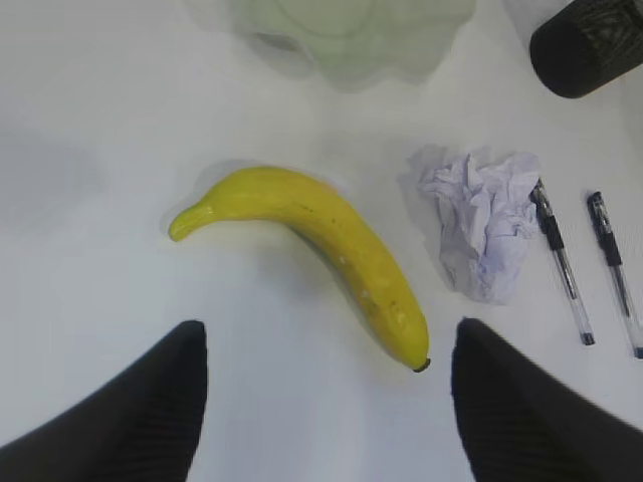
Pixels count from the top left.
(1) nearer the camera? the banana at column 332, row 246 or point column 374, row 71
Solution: the banana at column 332, row 246
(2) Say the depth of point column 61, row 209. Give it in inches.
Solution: approx. 11.8 inches
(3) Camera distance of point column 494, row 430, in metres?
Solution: approx. 0.095 metres
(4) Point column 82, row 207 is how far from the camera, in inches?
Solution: approx. 12.0 inches
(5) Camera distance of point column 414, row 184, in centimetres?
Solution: approx. 39.2 centimetres
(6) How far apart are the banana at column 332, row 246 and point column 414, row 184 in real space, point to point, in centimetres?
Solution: approx. 10.7 centimetres
